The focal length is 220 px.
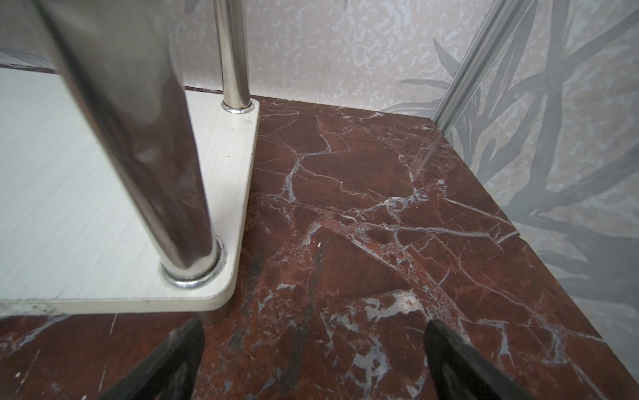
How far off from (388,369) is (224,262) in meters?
0.132

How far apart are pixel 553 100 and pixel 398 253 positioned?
292 mm

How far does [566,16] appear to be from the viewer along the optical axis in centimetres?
28.3

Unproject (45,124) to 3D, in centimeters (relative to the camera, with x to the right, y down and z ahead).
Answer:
(-19.4, -5.3, 16.6)

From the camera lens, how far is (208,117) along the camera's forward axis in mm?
205

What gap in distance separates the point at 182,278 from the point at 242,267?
0.256ft

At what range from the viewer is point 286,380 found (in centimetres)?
14.5

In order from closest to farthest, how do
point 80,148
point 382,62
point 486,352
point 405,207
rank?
point 80,148 → point 486,352 → point 405,207 → point 382,62

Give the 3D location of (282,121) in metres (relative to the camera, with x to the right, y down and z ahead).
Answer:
(-0.043, -0.114, 0.347)

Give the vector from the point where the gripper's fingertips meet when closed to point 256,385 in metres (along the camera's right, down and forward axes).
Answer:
(-0.032, 0.057, 0.046)

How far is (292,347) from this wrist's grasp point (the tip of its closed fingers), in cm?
7.7

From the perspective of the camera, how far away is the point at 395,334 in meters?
0.173

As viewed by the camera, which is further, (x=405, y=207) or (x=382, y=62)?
(x=382, y=62)

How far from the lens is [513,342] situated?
18.3 cm

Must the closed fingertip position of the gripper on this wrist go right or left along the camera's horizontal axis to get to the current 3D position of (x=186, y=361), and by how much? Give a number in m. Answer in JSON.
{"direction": "left", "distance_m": 0.044}

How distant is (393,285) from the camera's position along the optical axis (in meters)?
0.198

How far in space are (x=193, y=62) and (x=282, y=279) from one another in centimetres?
38.4

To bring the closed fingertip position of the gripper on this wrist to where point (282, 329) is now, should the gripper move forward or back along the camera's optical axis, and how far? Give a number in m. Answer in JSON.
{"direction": "forward", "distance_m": 0.069}

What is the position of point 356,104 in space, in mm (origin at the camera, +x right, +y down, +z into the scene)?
(92, -179, 448)

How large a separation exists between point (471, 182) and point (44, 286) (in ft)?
1.367

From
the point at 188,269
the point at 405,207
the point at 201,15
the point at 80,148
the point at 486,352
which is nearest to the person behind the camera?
the point at 188,269

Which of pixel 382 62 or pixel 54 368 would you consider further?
pixel 382 62

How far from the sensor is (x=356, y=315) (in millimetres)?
177

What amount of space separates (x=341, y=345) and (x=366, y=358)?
0.76 inches

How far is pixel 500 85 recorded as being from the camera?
362mm

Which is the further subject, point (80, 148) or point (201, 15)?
point (201, 15)

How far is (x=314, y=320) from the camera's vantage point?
170 millimetres
